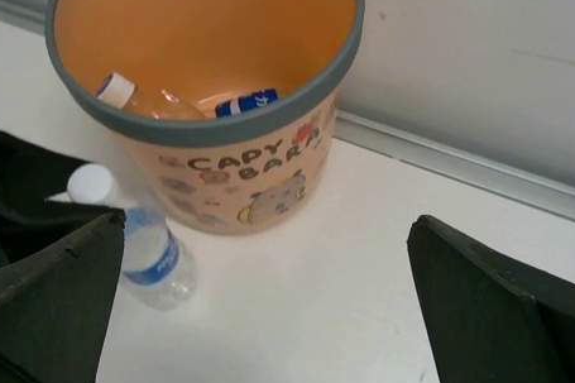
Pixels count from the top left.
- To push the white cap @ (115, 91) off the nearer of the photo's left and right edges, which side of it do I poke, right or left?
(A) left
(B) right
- B
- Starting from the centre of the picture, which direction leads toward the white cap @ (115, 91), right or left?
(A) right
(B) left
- B
